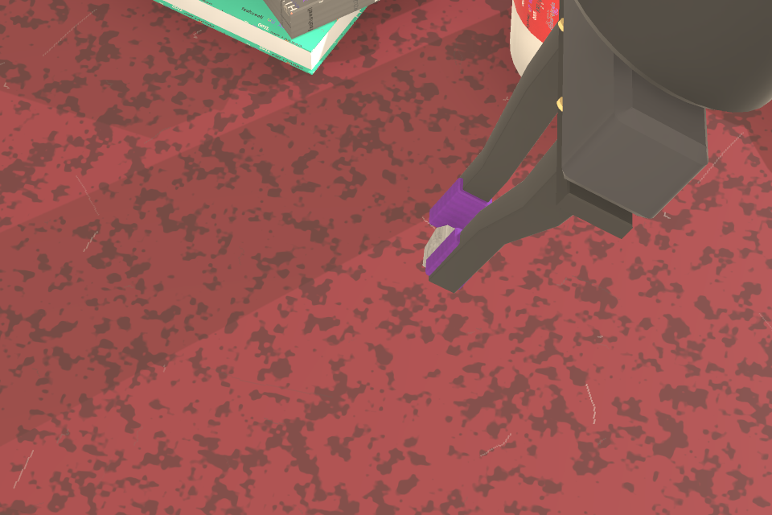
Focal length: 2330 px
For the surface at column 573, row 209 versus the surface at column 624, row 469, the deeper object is the surface at column 624, row 469.
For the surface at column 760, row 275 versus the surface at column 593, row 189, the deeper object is the surface at column 760, row 275.
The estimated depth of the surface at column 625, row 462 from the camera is 106.2 cm.
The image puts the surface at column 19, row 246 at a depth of 113.3 cm.
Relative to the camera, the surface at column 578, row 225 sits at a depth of 113.9 cm.
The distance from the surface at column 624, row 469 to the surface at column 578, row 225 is 13.8 cm.
